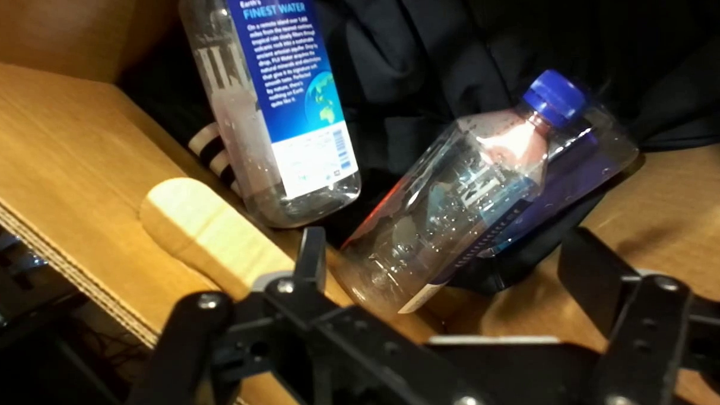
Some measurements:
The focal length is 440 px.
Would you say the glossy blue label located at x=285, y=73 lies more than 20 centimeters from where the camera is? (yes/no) yes
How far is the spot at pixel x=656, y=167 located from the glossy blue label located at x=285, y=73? In the real scene, the spot at pixel x=656, y=167 and the glossy blue label located at x=285, y=73 are separated by 26.5 centimeters, point to point.
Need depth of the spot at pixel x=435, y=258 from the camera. Along the camera's viewing axis, the spot at pixel x=435, y=258 is 28.6 centimeters out.
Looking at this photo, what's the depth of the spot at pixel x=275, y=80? Looking through the camera, the spot at pixel x=275, y=80 is about 23.8 centimeters away.
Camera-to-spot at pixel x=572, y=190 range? The camera sees the spot at pixel x=572, y=190 at a depth of 30.3 centimeters.
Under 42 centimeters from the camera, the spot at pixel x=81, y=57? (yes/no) yes
